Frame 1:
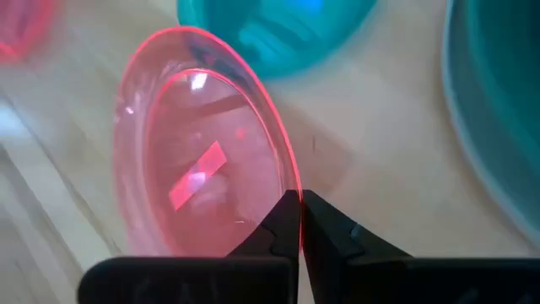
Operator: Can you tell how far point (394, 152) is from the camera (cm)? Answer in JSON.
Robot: {"answer_cm": 16.1}
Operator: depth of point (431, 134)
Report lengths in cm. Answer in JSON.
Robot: {"answer_cm": 15.4}
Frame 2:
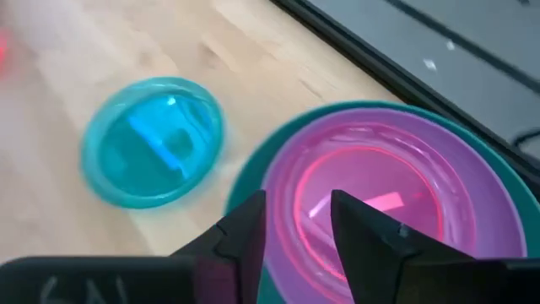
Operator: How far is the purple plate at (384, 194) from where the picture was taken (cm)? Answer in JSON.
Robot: {"answer_cm": 23.1}
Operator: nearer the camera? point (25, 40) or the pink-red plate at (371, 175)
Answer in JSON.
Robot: {"answer": "pink-red plate at (371, 175)"}
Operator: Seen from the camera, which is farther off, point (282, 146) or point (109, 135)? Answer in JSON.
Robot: {"answer": "point (109, 135)"}
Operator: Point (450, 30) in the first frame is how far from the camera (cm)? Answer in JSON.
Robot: {"answer_cm": 13.8}
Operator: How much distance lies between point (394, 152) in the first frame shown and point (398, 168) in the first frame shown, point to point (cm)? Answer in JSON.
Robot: {"answer_cm": 1.0}
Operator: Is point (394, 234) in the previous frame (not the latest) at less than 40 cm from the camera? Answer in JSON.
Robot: {"answer": true}
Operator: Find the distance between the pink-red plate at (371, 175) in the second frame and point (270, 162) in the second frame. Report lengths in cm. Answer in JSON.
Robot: {"answer_cm": 9.0}
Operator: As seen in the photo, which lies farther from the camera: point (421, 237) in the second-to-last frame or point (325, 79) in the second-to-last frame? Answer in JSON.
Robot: {"answer": "point (325, 79) in the second-to-last frame"}
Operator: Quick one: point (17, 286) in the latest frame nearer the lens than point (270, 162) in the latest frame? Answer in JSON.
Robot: {"answer": true}
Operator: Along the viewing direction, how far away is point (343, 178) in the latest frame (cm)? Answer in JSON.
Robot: {"answer_cm": 23.9}
